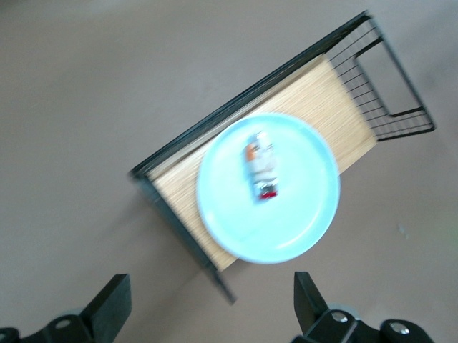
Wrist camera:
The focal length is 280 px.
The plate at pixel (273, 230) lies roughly 20 cm from the fingertips.
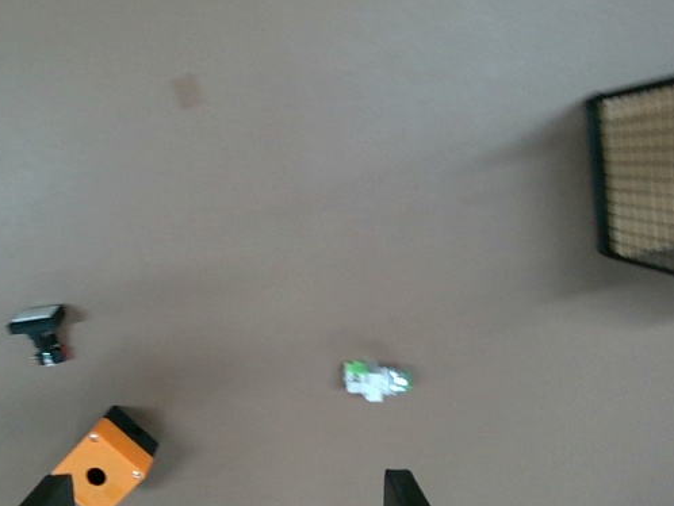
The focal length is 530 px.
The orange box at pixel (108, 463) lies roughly 42 cm from the fingertips.
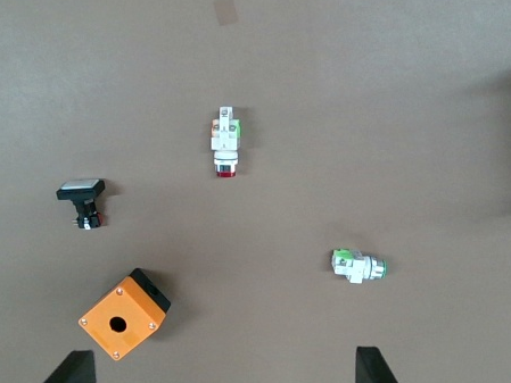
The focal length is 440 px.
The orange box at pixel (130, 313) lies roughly 41 cm from the fingertips.
